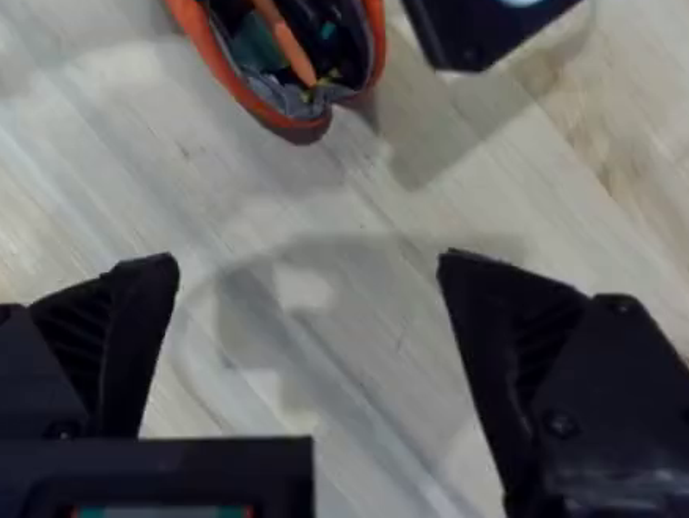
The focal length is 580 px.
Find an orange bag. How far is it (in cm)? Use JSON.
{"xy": [291, 106], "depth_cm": 34.7}
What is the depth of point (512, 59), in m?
0.399
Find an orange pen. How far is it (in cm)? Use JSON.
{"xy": [305, 71], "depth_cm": 36.3}
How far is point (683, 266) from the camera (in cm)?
40.4
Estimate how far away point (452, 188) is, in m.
0.403
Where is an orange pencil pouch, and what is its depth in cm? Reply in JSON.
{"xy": [348, 76], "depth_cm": 36.9}
